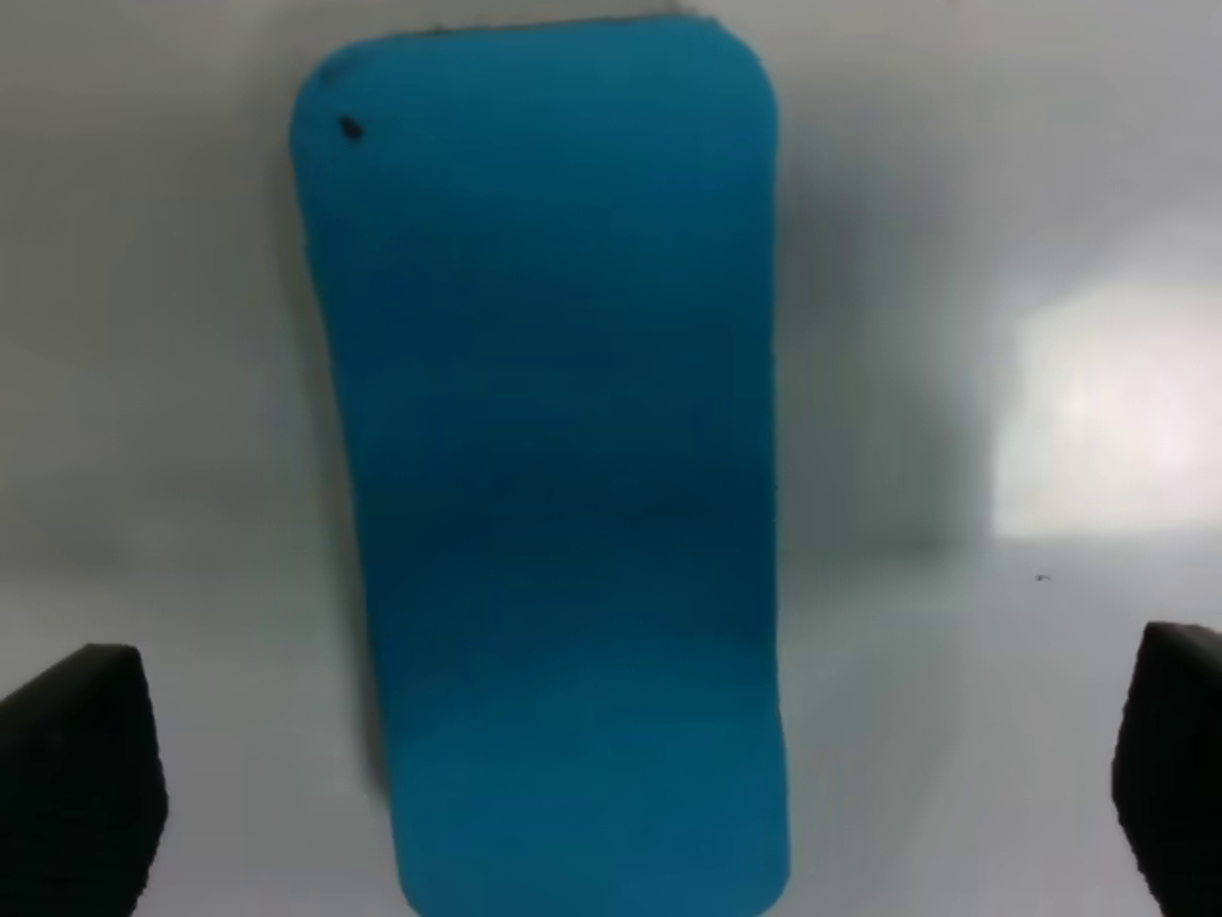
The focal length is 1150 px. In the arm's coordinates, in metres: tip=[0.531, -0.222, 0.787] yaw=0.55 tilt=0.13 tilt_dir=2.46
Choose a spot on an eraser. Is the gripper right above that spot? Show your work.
Eraser: pixel (554, 476)
Where the gripper would land: (651, 688)
Offset right in the image ≈ -0.011 m
Offset up in the image ≈ 0.026 m
Image right, in the arm's axes = (cos(yaw), sin(yaw)) = (cos(0.55), sin(0.55)) = (0.853, 0.523)
Image up, in the arm's axes = (-sin(yaw), cos(yaw)) = (-0.523, 0.853)
Move = offset right · image right + offset up · image up = -0.011 · (0.853, 0.523) + 0.026 · (-0.523, 0.853) = (-0.023, 0.016) m
Goal = tip + move = (0.531, -0.222) + (-0.023, 0.016) = (0.508, -0.206) m
Length of the move = √((-0.023)² + 0.016²) = 0.028 m
Lined up (within 0.02 m)? 0.028 ≥ 0.02, so no
